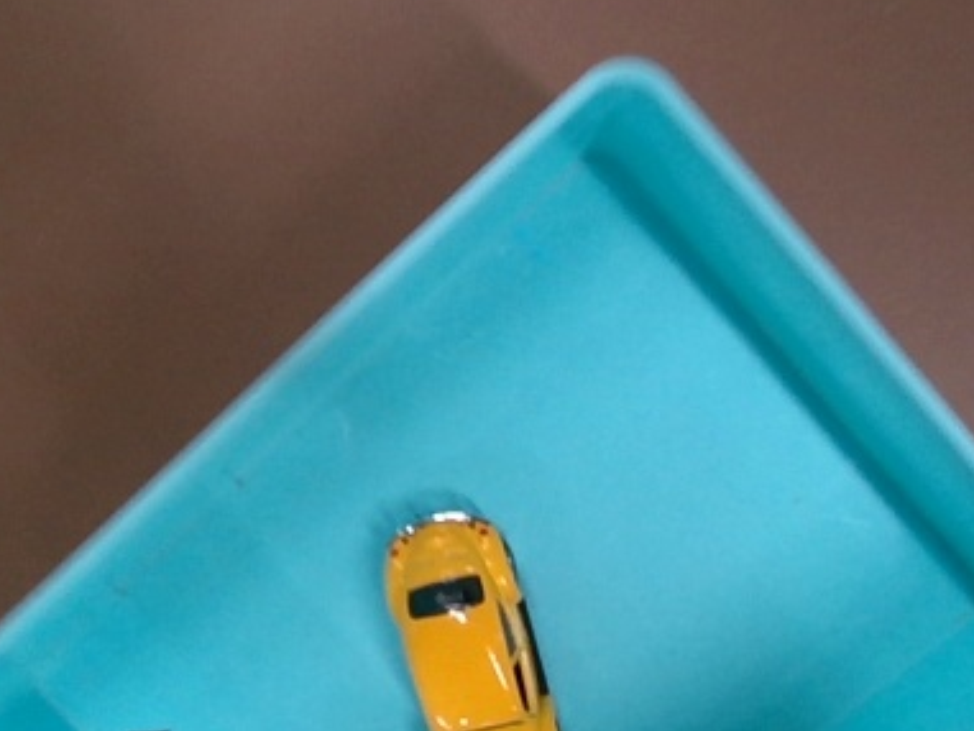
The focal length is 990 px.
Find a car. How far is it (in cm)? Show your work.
Pixel: (474, 658)
Opposite edges: (410, 672), (533, 638)
Size in pixels = sqrt((533 - 410)**2 + (672 - 638)**2) = 128 px
Real size ~ 4.5 cm
Distance from the camera = focal length * real size / size in pixels = 990 * 4.5 / 128 = 34.8 cm
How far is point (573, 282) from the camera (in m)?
0.35
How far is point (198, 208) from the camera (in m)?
0.35
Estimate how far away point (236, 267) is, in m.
0.35
